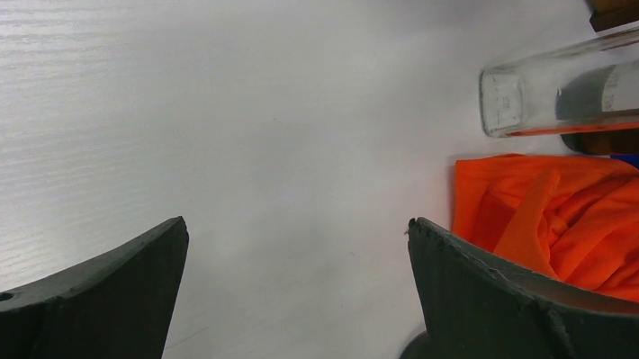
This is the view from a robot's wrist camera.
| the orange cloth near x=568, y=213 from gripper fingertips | 0.260 meters |
